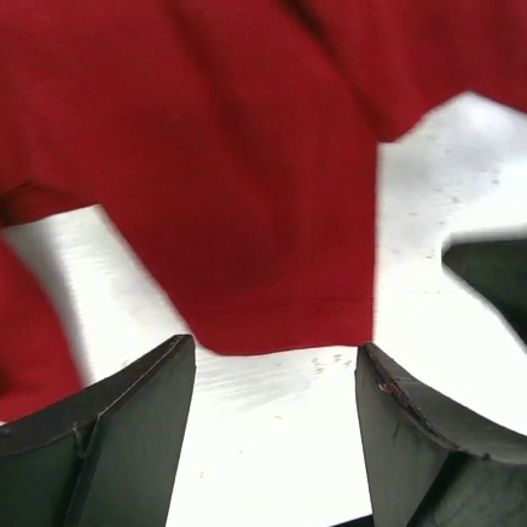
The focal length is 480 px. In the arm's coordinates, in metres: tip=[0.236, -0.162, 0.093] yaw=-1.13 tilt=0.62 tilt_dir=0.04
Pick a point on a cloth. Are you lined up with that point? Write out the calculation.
Cloth: pixel (223, 126)
Where the gripper would land if lowered vertically: (235, 281)
Error right in the picture ≈ -0.003 m
Error up in the picture ≈ 0.068 m
Picture right, in the arm's axes = (cos(yaw), sin(yaw)) = (cos(-1.13), sin(-1.13)) = (0.427, -0.904)
Picture up, in the arm's axes = (-sin(yaw), cos(yaw)) = (0.904, 0.427)
Move = error right × picture right + error up × picture up = -0.003 × (0.427, -0.904) + 0.068 × (0.904, 0.427) = (0.060, 0.032) m
Goal = tip + move = (0.236, -0.162) + (0.060, 0.032) = (0.296, -0.130) m
Length of the move = √(0.060² + 0.032²) = 0.068 m
Lined up (within 0.02 m)? 0.068 ≥ 0.02, so no
